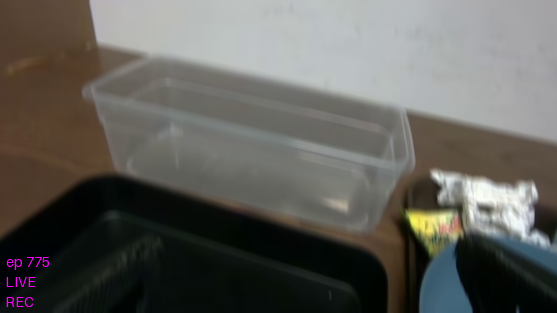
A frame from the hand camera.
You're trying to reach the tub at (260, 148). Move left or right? left
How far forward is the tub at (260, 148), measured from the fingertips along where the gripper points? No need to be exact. 18 centimetres
